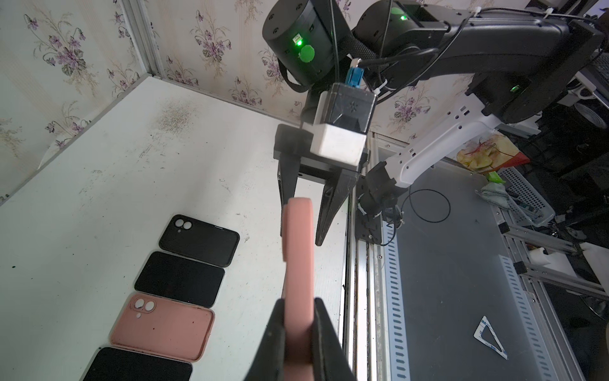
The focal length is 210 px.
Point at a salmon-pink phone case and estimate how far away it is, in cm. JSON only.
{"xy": [163, 327], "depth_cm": 37.3}
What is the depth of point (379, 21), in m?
0.220
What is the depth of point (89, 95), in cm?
57.2
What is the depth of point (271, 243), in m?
0.497
